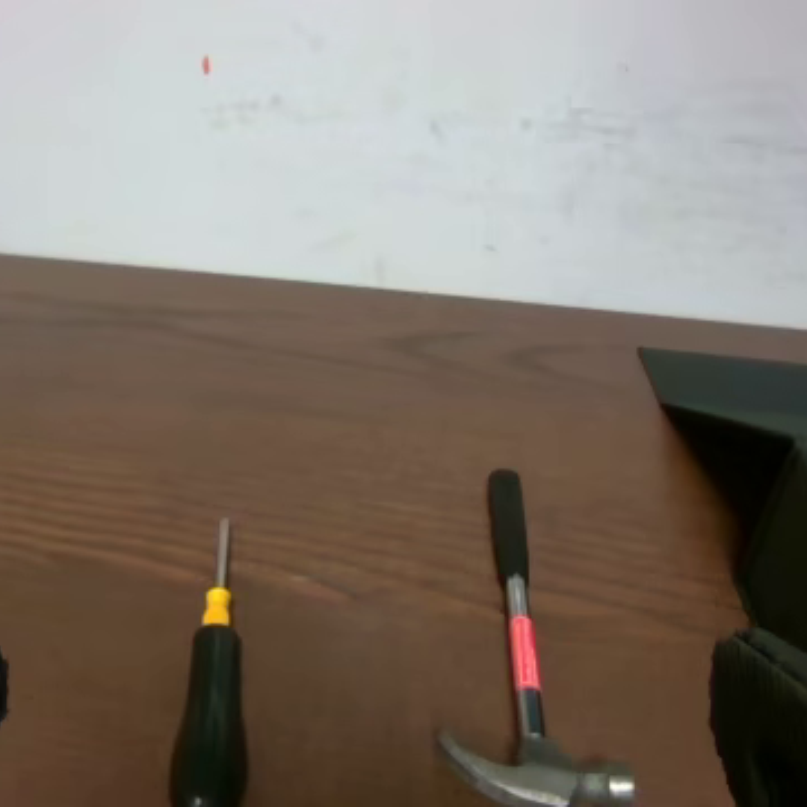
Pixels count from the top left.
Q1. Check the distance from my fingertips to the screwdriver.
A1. 0.175 metres

